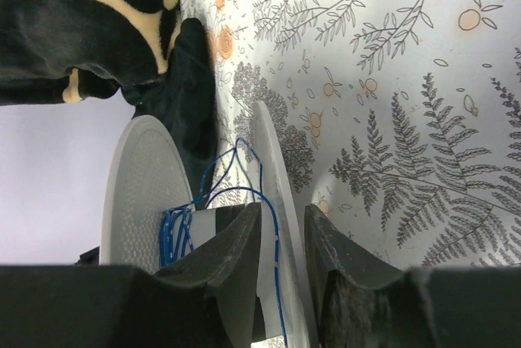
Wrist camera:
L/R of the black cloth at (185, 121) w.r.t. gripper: Left
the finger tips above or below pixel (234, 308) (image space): Above
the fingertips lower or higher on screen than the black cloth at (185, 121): Lower
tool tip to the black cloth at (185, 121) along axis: 16.2cm
